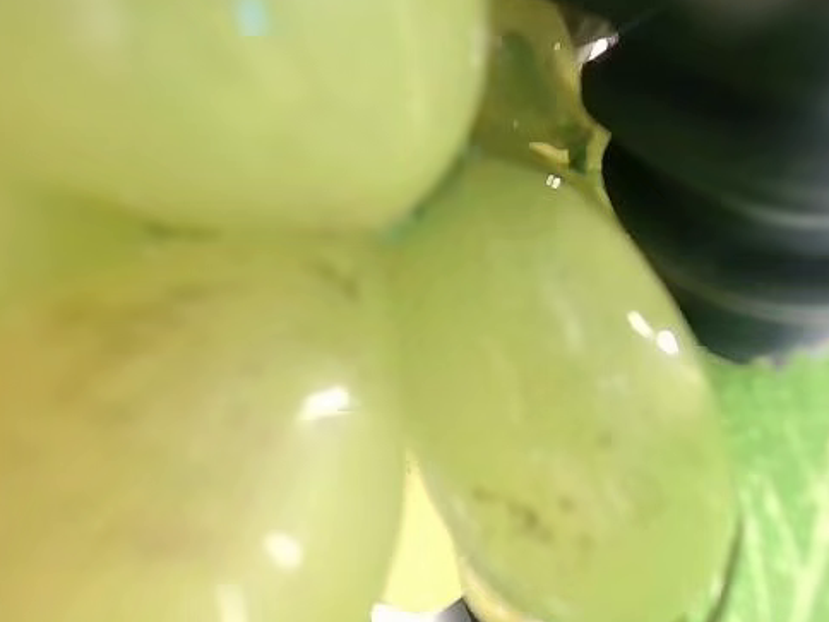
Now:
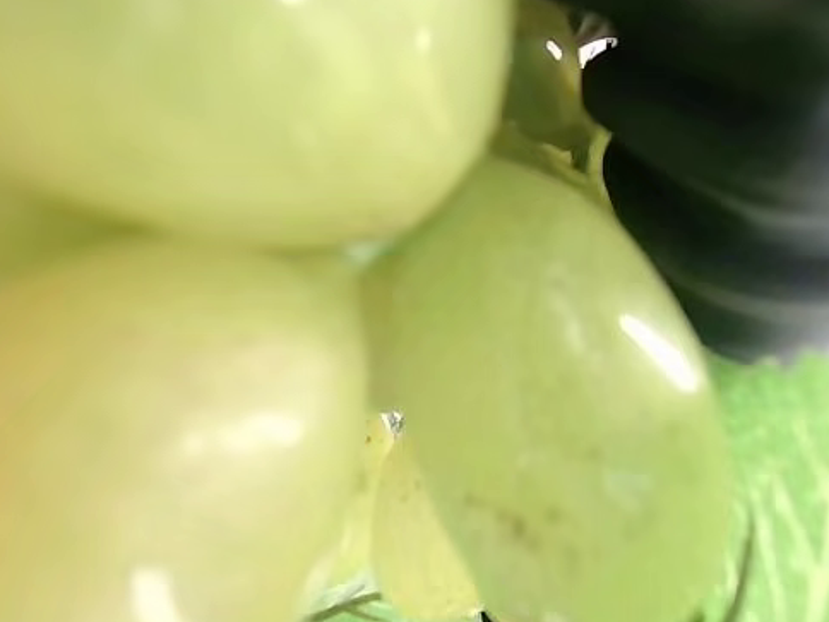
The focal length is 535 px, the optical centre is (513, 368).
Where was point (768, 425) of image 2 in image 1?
moved
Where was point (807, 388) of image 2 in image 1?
moved
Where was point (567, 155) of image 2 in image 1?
moved
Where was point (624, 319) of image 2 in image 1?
moved
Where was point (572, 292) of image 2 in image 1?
moved
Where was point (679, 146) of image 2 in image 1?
on the gripper
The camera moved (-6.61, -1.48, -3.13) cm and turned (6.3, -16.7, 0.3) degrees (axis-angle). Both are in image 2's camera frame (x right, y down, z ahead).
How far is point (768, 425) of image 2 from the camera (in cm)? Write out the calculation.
Match in image 1: it moved, so can't triangulate
Estimated depth ≈ 7.6 cm
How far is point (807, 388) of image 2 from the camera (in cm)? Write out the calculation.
Match in image 1: it moved, so can't triangulate
Estimated depth ≈ 7.5 cm
